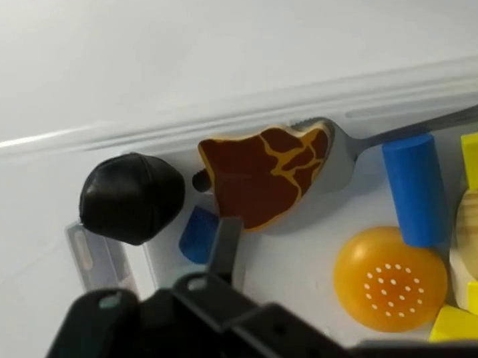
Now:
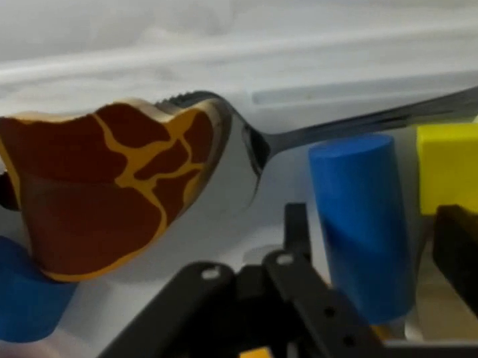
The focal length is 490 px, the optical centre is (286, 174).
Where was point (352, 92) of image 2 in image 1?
[407, 108]
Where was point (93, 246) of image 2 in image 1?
[257, 209]
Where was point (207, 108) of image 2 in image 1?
[323, 127]
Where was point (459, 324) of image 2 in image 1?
out of view
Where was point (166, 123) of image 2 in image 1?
[300, 137]
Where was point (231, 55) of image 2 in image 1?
[331, 91]
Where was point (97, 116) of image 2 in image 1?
[260, 136]
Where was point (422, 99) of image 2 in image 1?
[451, 110]
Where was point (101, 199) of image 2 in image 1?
[262, 182]
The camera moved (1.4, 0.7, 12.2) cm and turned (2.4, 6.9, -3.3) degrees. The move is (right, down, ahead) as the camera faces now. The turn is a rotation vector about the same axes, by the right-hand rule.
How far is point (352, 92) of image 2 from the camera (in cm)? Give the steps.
Same point in image 1: (407, 108)
Lens distortion: small
With the camera's turn undone = (407, 108) rotated by (-2.4, -6.9, 3.3) degrees = (348, 135)
Shift in y = 135 − 92 = 43 px
Pixels from centre = 135 − 174 = -39 px
Depth = (focal length × move down − pixels from centre × move ahead) / shift = (490 × 0.7 − (-39) × 12.2) / 43 = (343 − (-475.8)) / 43 = 818.8 / 43 = 19.0 cm
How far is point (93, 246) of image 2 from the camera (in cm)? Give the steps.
Same point in image 1: (257, 209)
Lens distortion: small
With the camera's turn undone = (257, 209) rotated by (-2.4, -6.9, 3.3) degrees = (194, 227)
Shift in x = 194 − 93 = 101 px
Pixels from centre = 194 − 286 = -92 px
Depth = (focal length × move right − pixels from centre × move ahead) / shift = (490 × 1.4 − (-92) × 12.2) / 101 = (686 − (-1122.4)) / 101 = 1808.4 / 101 = 17.9 cm
